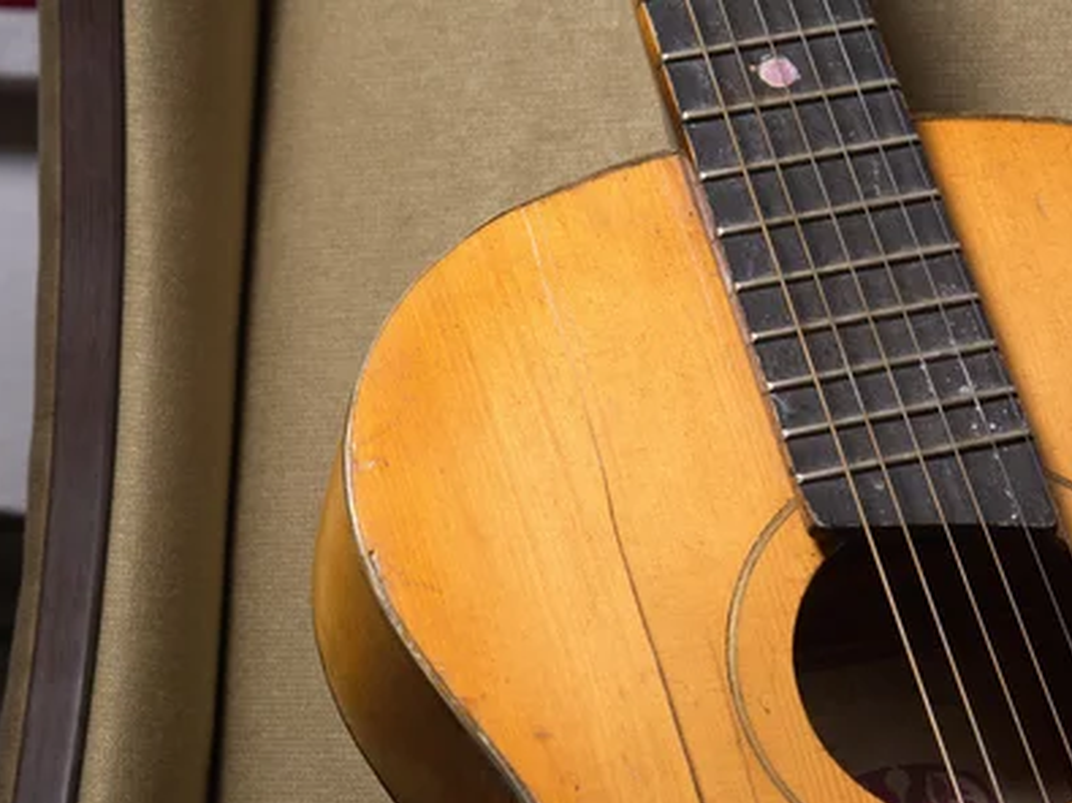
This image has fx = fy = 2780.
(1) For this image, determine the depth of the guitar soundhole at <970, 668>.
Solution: 0.688 m.
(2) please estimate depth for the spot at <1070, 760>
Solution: 0.669 m.
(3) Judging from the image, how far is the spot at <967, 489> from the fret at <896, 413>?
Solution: 0.026 m.
